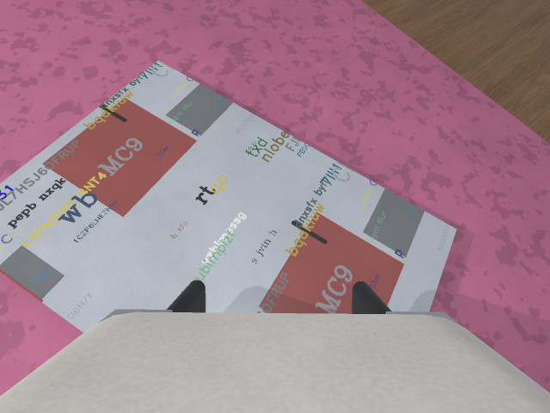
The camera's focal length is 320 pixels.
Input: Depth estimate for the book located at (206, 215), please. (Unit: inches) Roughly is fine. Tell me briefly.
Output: From the lens, the book located at (206, 215) is about 7in away.
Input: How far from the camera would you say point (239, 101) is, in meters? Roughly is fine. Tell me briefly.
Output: Point (239, 101) is at a depth of 0.22m.
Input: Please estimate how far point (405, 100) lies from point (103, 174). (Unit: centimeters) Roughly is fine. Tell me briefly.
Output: Between point (405, 100) and point (103, 174), the distance is 21cm.
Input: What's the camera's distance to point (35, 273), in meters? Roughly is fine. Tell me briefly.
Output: Point (35, 273) appears at a camera distance of 0.14m.
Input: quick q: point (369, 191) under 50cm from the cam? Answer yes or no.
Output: Yes
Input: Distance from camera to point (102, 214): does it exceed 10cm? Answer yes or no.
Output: Yes
